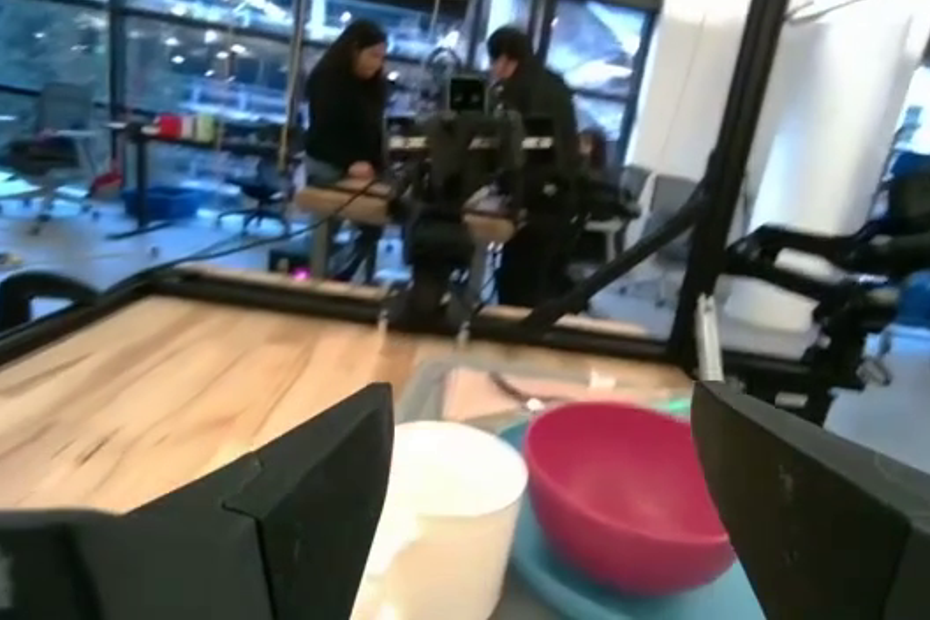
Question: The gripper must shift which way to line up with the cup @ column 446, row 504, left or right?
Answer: left

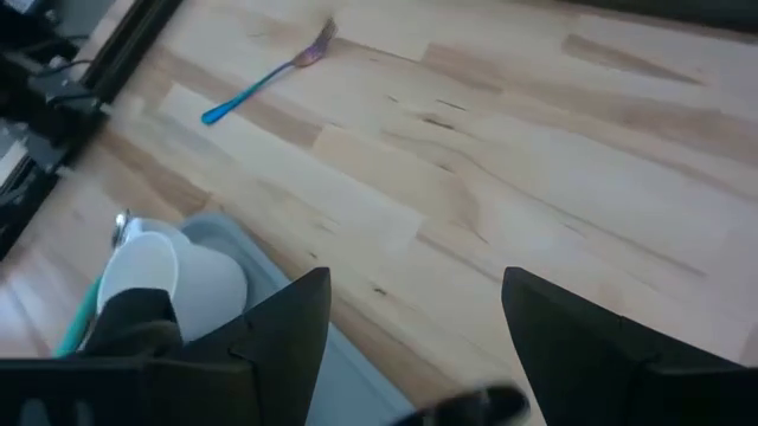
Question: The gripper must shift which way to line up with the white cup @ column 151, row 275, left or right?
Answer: left

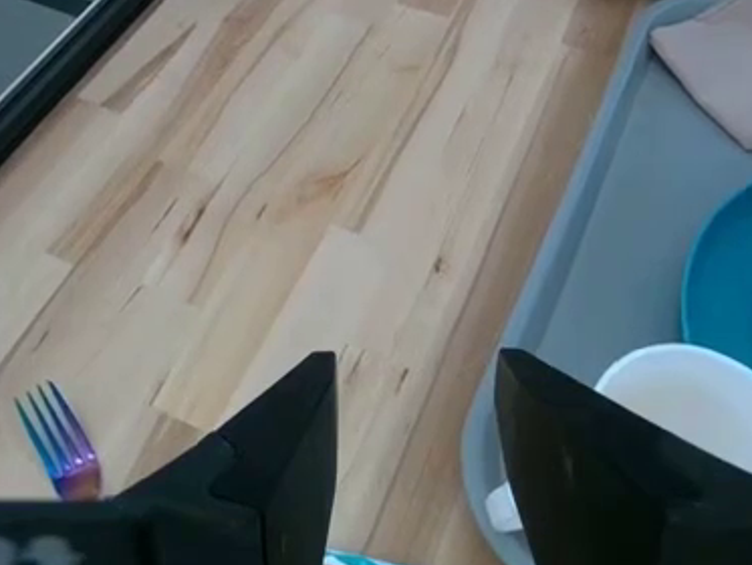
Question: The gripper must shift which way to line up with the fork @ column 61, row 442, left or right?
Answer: left

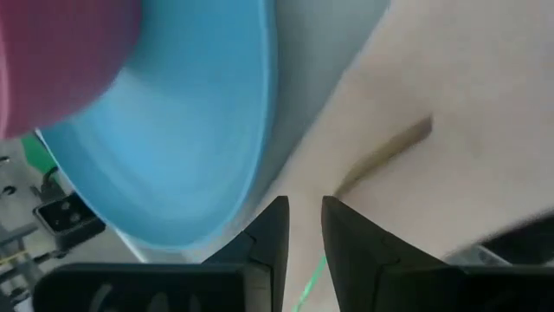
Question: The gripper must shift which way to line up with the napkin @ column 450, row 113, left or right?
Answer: right

